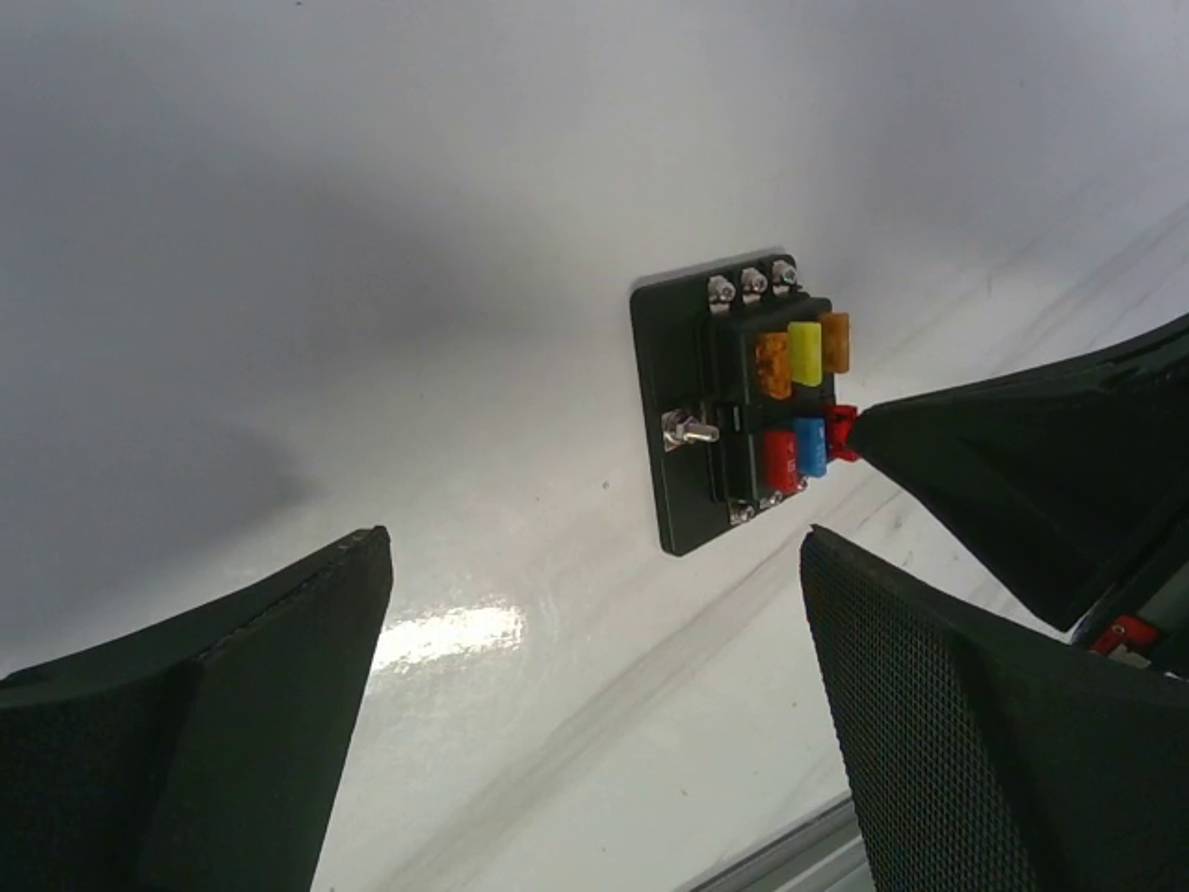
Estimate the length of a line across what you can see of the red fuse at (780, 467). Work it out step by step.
Physical size ≈ 1.9 cm
Opposite edges: (778, 429), (782, 492)
Size in the image = sqrt((782 - 778)^2 + (492 - 429)^2) = 63 px
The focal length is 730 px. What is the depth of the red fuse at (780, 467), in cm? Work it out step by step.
Distance from the camera = focal length * physical size / size in the image = 730 * 1.9 / 63 = 22.0 cm
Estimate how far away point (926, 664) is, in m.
0.093
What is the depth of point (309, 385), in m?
0.151
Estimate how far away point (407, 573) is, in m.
0.173
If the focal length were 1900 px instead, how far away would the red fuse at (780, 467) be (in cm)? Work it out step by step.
Distance from the camera = focal length * physical size / size in the image = 1900 * 1.9 / 63 = 57.3 cm
